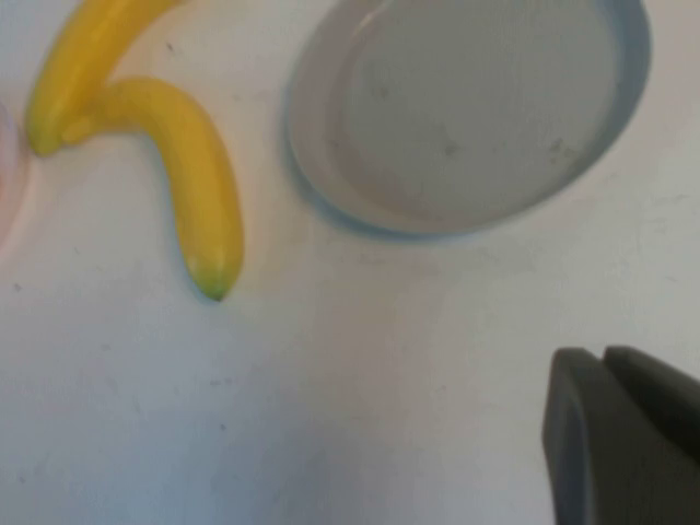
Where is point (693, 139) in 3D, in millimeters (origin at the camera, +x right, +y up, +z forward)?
(164, 65, 318)

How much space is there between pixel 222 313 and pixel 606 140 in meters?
0.22

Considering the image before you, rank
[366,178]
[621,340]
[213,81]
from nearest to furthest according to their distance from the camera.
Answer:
[621,340], [366,178], [213,81]

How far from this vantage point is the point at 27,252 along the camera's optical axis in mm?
458

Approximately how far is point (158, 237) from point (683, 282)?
296 millimetres

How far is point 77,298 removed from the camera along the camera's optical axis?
0.43 m

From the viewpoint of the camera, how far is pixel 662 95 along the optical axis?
33.1cm

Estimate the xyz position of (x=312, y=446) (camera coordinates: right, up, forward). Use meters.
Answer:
(-0.018, -0.086, 0.337)

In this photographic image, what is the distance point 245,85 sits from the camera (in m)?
0.44

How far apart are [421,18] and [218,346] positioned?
230 millimetres

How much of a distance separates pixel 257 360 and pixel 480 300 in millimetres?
126

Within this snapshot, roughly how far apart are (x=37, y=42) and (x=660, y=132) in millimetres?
480

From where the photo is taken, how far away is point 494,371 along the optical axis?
316mm

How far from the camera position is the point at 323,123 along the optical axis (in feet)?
1.32

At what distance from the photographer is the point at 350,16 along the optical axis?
0.41m

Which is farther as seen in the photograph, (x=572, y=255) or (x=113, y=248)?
(x=113, y=248)

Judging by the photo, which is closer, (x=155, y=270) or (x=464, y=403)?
(x=464, y=403)

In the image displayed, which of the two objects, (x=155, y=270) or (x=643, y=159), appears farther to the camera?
(x=155, y=270)

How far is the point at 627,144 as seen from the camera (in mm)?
329

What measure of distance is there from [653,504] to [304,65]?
0.37 m

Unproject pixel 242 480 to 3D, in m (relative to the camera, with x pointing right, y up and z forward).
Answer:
(-0.055, -0.106, 0.345)

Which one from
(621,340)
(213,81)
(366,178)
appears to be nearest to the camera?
(621,340)

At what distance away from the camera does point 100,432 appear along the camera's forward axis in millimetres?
389
